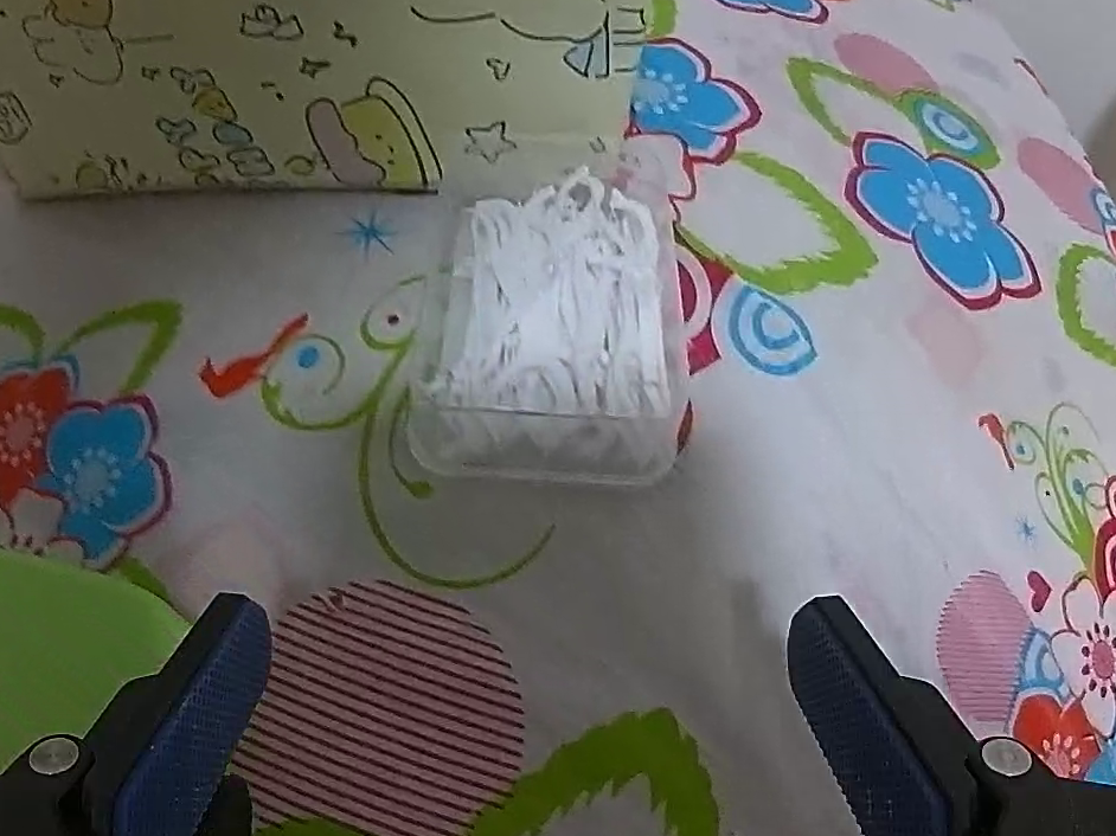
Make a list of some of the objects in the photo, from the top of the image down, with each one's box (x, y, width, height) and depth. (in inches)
white cotton swab container: [406, 188, 284, 299]; 5.9 in
clear plastic container: [406, 191, 284, 296]; 5.8 in

